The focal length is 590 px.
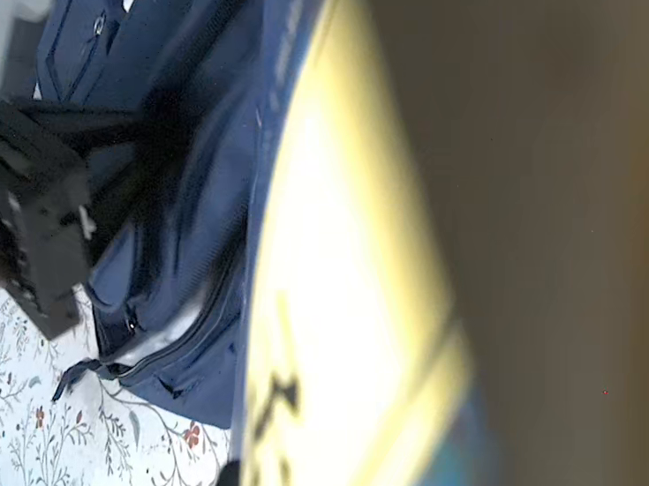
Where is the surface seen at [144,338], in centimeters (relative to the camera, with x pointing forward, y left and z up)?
(32.4, 9.7, -4.5)

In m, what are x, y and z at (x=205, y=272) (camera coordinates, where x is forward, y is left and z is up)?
(0.286, 0.058, -0.011)

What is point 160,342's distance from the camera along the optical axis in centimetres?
31.5

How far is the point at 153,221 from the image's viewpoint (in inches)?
11.07

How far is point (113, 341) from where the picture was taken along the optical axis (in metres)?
0.36

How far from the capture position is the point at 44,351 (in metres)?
0.57

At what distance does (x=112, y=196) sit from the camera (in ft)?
0.86

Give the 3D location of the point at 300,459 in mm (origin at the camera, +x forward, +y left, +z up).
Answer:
(82, 3, -25)

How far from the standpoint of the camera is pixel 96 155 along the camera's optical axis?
256 millimetres

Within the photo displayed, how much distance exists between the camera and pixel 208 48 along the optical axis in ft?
0.95

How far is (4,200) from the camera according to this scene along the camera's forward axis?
0.650 ft

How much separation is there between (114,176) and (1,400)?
0.47 meters

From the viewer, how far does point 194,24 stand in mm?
301
